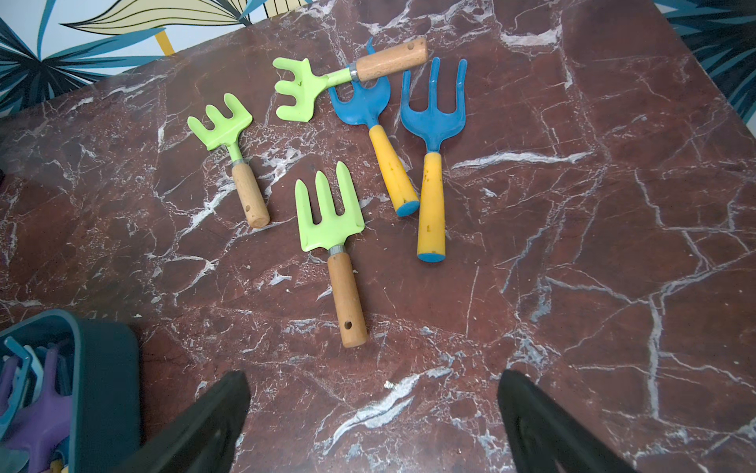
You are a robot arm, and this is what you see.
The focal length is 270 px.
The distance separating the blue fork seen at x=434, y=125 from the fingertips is 0.258 metres.
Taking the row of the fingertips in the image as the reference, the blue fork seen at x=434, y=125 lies above it.
